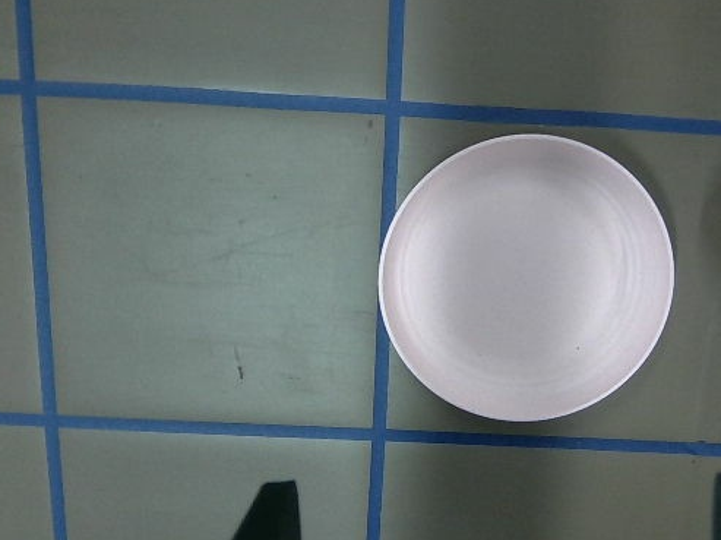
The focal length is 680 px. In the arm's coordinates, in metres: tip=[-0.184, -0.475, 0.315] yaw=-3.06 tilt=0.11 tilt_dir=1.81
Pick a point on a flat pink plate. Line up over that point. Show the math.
Flat pink plate: at (525, 274)
Where the gripper would land: (458, 237)
Gap right in the image: about 0.047 m
Gap up in the image: about -0.027 m
Image right, in the arm's axes = (cos(yaw), sin(yaw)) = (cos(-3.06), sin(-3.06)) = (-0.997, -0.082)
Image up, in the arm's axes = (-sin(yaw), cos(yaw)) = (0.082, -0.997)
Move = gap right * image right + gap up * image up = 0.047 * (-0.997, -0.082) + (-0.027) * (0.082, -0.997) = (-0.049, 0.023) m
New position = tip + move = (-0.184, -0.475) + (-0.049, 0.023) = (-0.233, -0.452) m
Distance to move = sqrt((-0.049)^2 + 0.023^2) = 0.054 m
Lined up to begin with (within 0.02 m)? 0.054 >= 0.02, so no
